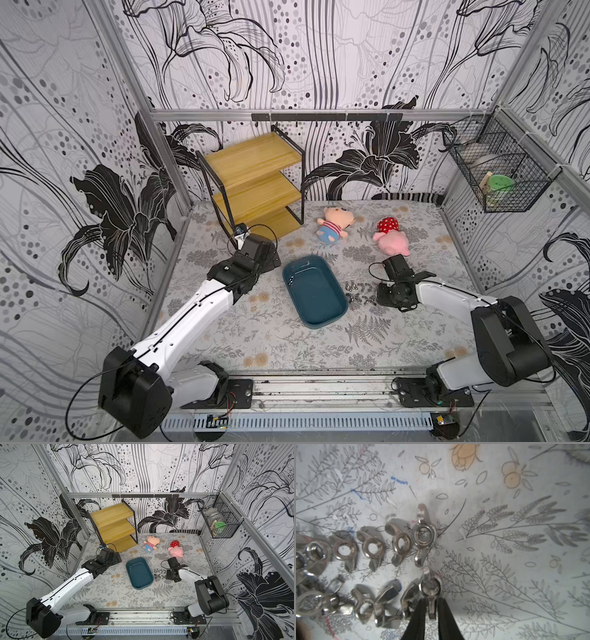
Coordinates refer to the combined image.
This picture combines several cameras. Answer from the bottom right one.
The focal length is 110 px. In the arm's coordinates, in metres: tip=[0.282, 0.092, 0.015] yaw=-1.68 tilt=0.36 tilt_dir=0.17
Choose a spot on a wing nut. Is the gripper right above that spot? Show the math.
Wing nut: at (430, 588)
Spot straight below the gripper: (432, 605)
Error right in the image ≈ -0.002 m
Error up in the image ≈ 0.014 m
Image right, in the arm's axes = (cos(yaw), sin(yaw)) = (cos(-1.68), sin(-1.68)) = (-0.109, -0.994)
Image up, in the arm's axes = (-sin(yaw), cos(yaw)) = (0.994, -0.109)
Move = error right × image right + error up × image up = -0.002 × (-0.109, -0.994) + 0.014 × (0.994, -0.109) = (0.014, 0.000) m
Target = tip + move = (0.282, 0.092) + (0.014, 0.000) = (0.296, 0.092) m
Distance to move = √(0.014² + 0.000²) = 0.014 m
Lined up (within 0.02 m)? 0.014 < 0.02, so yes
